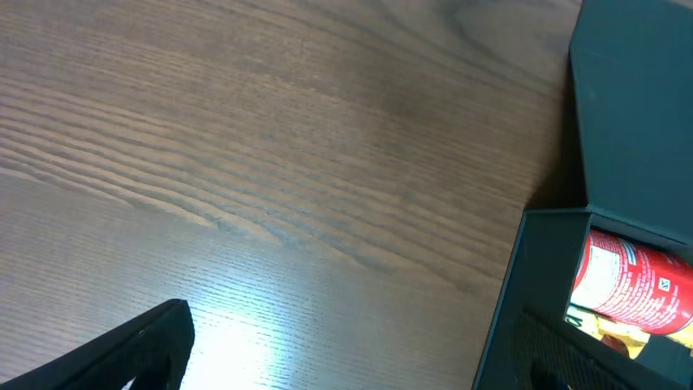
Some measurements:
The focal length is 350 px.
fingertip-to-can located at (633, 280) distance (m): 0.264
